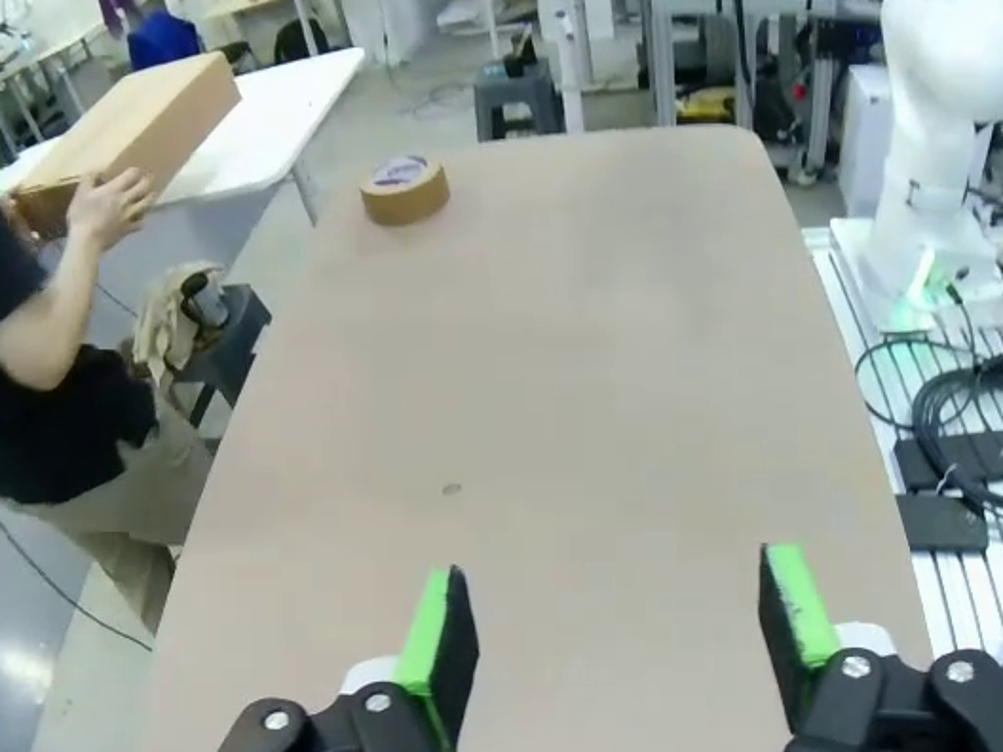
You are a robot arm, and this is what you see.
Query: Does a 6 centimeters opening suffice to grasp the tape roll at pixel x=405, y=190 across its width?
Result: No
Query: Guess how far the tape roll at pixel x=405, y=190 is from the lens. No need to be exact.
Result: 0.79 meters
